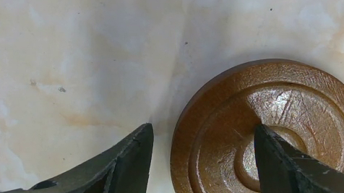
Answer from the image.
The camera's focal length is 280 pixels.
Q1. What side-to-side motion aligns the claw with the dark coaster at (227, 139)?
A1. Looks like 1.2 cm right.

